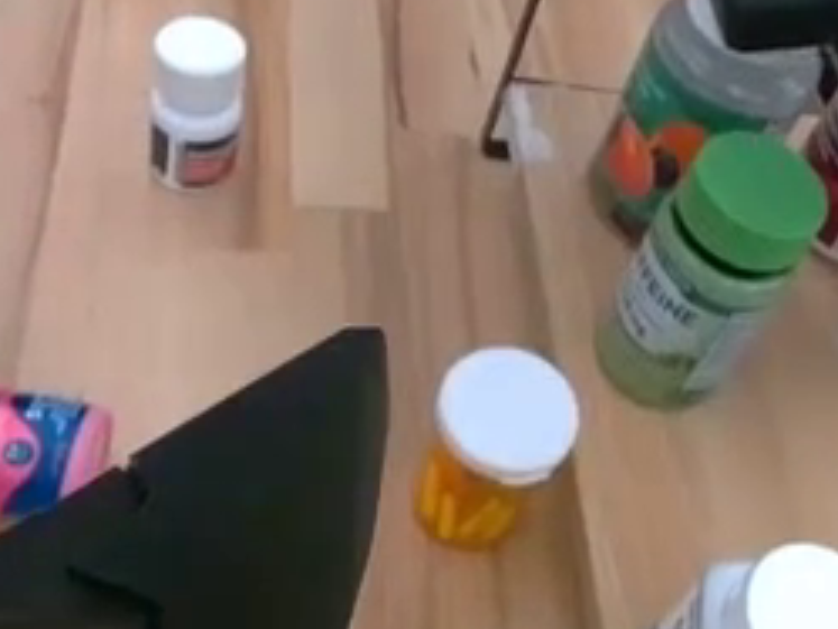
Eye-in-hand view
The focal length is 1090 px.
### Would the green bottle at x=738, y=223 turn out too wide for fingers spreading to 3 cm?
yep

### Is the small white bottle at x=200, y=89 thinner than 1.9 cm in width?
nope

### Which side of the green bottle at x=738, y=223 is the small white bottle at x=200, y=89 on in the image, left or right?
left

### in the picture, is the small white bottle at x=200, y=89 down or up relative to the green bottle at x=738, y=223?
up

